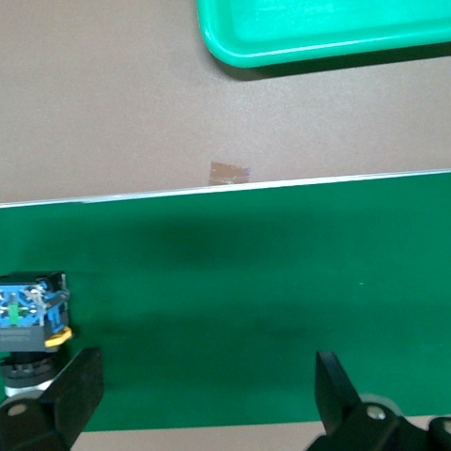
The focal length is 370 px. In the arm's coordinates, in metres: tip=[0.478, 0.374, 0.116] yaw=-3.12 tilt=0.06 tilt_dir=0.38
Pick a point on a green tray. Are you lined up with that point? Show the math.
Green tray: at (249, 33)
Where the gripper would land: (222, 315)
Offset right in the picture ≈ 0.016 m
Offset up in the picture ≈ 0.182 m
Picture right, in the arm's axes = (cos(yaw), sin(yaw)) = (cos(-3.12), sin(-3.12)) = (-1.000, -0.022)
Picture up, in the arm's axes = (-sin(yaw), cos(yaw)) = (0.022, -1.000)
Move = offset right × picture right + offset up × picture up = 0.016 × (-1.000, -0.022) + 0.182 × (0.022, -1.000) = (-0.012, -0.182) m
Target = tip + move = (0.478, 0.374) + (-0.012, -0.182) = (0.466, 0.192) m
Distance to move = √((-0.012)² + (-0.182)²) = 0.182 m
Lined up (within 0.02 m)? 0.182 ≥ 0.02, so no
